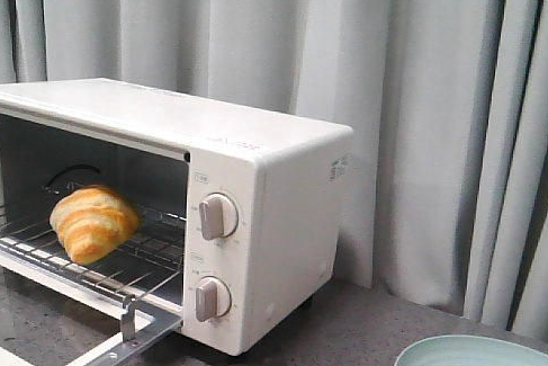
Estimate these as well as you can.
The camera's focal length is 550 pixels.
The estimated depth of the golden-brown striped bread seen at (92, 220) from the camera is 52.3 cm.
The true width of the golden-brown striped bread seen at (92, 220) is 7.6 cm.
